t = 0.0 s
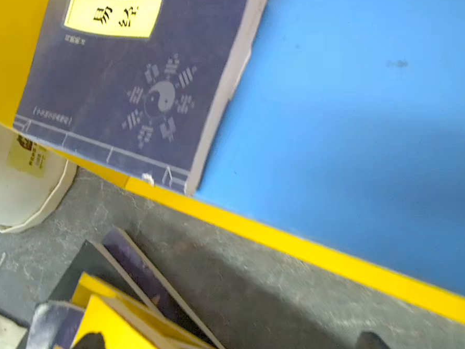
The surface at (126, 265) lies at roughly 356 mm from the camera.
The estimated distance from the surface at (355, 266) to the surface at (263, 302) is 84 mm.
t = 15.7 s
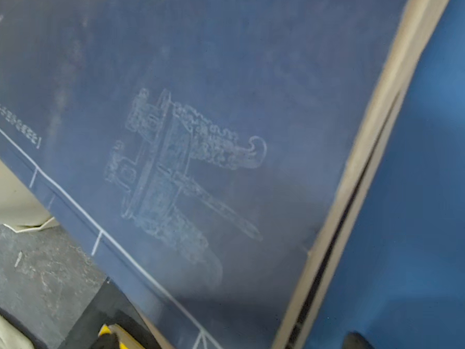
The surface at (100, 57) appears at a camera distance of 128 mm.
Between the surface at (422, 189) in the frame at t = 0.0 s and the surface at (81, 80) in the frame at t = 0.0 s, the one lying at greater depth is the surface at (81, 80) in the frame at t = 0.0 s.
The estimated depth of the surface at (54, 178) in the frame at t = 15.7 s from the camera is 140 mm.
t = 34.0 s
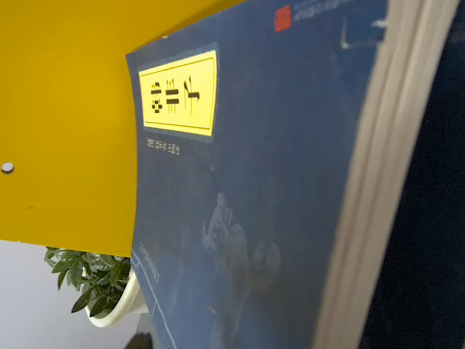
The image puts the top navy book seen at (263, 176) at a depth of 94 mm.
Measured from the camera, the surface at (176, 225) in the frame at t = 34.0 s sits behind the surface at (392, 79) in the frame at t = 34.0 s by 98 mm.
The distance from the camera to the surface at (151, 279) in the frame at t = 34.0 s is 189 mm.
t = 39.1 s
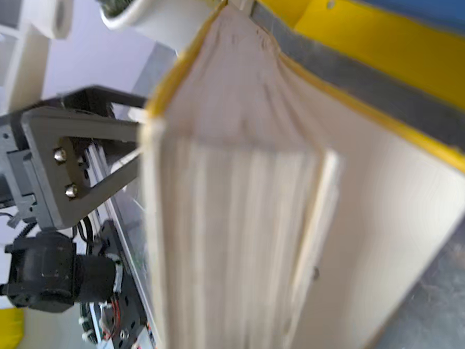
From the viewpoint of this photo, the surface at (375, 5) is 171 mm away.
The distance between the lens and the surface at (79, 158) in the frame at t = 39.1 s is 215 mm.
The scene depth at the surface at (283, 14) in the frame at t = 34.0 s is 87 mm.
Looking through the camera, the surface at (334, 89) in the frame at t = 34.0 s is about 71 mm away.
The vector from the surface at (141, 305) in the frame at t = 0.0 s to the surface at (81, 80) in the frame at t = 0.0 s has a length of 185 mm.
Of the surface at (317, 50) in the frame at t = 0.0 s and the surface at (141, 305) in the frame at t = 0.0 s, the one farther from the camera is the surface at (141, 305) in the frame at t = 0.0 s.
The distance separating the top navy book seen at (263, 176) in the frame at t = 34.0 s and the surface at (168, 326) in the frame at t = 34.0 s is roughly 97 mm.
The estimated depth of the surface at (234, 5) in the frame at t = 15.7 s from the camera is 95 mm.
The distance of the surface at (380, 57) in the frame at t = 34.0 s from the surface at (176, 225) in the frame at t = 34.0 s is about 119 mm.
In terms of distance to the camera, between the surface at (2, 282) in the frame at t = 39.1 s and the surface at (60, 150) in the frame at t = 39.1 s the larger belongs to the surface at (2, 282) in the frame at t = 39.1 s.
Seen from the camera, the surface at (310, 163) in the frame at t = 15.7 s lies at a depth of 84 mm.
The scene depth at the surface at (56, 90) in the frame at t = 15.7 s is 142 mm.
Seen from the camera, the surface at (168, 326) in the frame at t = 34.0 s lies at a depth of 158 mm.
